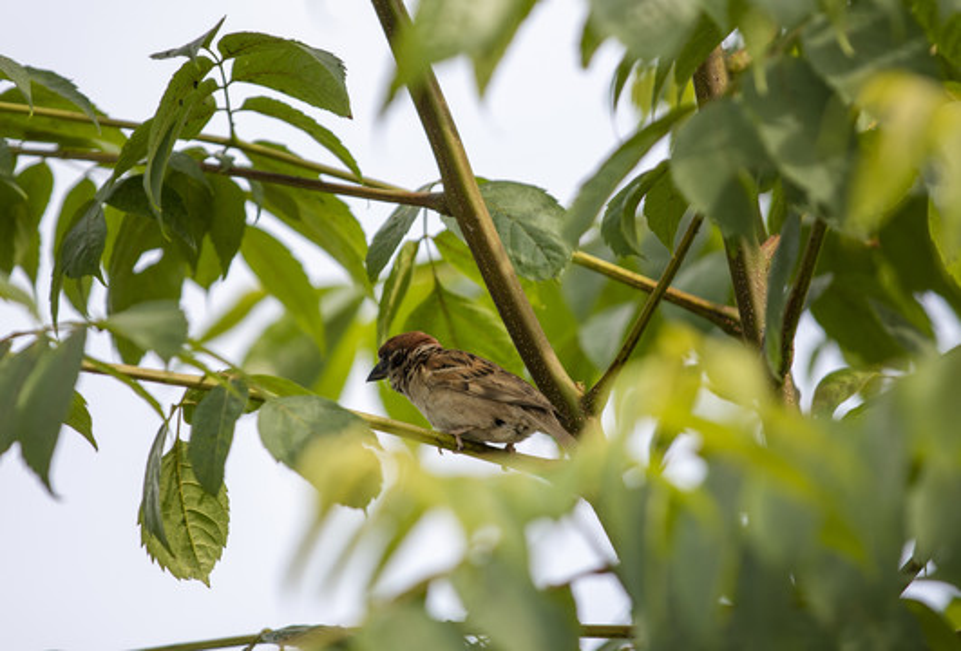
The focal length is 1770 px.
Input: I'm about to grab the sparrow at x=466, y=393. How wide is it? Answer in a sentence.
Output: I'd put it at 2.0 inches.
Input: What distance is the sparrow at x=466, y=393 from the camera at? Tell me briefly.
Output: Somewhere near 42.1 inches.
